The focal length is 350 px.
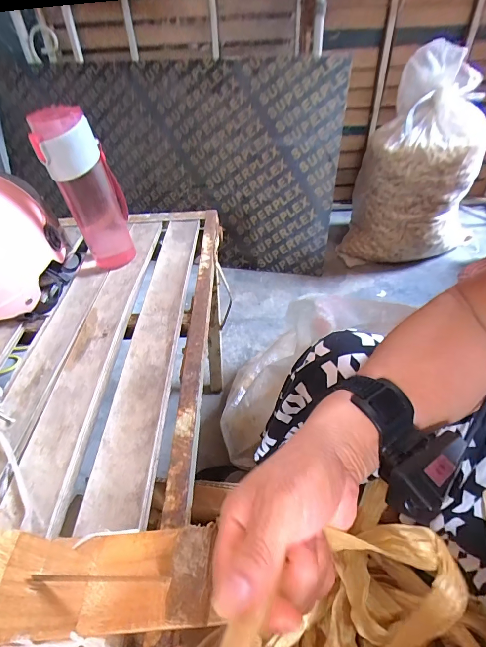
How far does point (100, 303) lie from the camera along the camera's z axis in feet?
1.668

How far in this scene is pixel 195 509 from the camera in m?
0.482

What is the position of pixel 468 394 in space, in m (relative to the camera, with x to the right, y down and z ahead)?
(0.180, 0.057, 0.278)

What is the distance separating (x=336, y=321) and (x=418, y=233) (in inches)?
28.03

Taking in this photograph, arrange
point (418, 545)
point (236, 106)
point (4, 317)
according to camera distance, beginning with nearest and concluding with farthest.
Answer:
point (418, 545) < point (4, 317) < point (236, 106)

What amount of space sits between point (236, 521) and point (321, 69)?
4.098 ft

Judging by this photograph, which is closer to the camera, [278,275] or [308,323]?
[308,323]

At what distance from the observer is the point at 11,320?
0.484 m

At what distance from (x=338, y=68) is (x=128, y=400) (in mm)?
1208

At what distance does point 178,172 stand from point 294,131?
41.6 centimetres

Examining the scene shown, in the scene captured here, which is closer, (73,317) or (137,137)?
(73,317)

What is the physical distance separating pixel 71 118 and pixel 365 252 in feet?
3.716

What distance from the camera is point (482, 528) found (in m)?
0.312

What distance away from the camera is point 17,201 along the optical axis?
478mm

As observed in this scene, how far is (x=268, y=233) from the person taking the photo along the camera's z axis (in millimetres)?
1237

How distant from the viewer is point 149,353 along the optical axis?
1.419ft

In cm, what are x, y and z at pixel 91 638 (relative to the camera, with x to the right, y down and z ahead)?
(-10.1, 20.9, 23.1)

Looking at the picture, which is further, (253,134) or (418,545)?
(253,134)

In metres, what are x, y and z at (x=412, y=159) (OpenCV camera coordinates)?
(0.529, -0.515, 1.088)

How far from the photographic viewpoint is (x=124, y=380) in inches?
15.84

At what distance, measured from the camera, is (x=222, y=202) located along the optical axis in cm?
123.4

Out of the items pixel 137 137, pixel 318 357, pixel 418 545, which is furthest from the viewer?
pixel 137 137

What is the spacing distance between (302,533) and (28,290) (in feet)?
1.552
